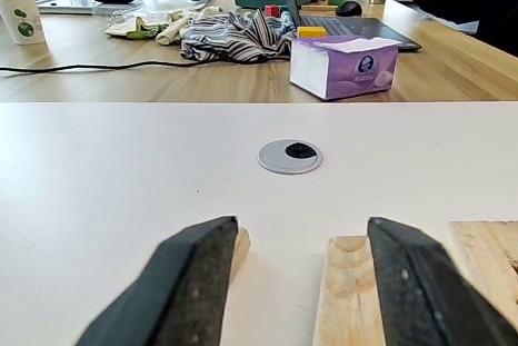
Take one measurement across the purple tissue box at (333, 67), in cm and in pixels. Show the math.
Physical size ≈ 15.2 cm
Edge pixels: (290, 67), (395, 67)
Apparent size = 395 - 290 = 105 px
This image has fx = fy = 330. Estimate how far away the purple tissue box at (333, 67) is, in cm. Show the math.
Depth = focal length * physical size / apparent size = 330 * 15.2 / 105 = 47.8 cm
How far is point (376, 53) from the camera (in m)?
0.462
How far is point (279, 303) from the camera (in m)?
0.180
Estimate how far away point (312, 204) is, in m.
0.254
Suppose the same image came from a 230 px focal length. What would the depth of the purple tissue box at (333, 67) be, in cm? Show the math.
Depth = focal length * physical size / apparent size = 230 * 15.2 / 105 = 33.3 cm
